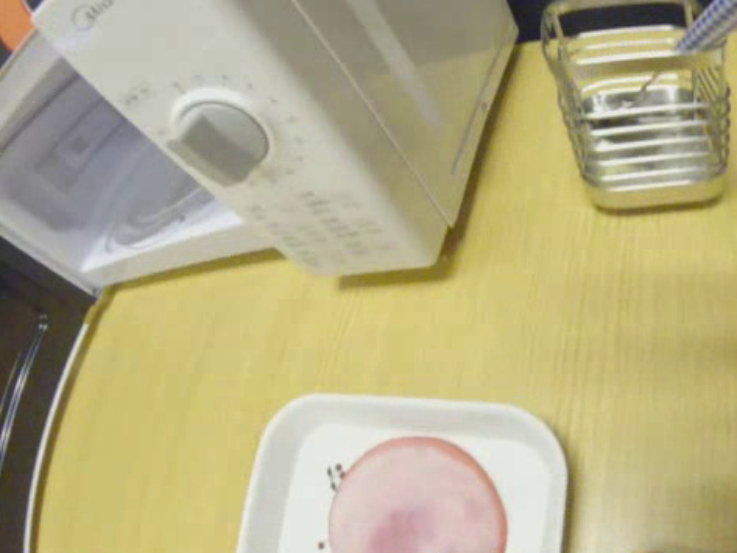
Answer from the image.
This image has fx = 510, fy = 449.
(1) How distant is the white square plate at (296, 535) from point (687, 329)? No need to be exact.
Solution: 21 cm
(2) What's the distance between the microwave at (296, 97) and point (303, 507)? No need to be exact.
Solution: 20 cm
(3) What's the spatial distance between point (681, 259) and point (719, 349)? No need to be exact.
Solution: 5 cm
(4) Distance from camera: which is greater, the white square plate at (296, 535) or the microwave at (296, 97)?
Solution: the white square plate
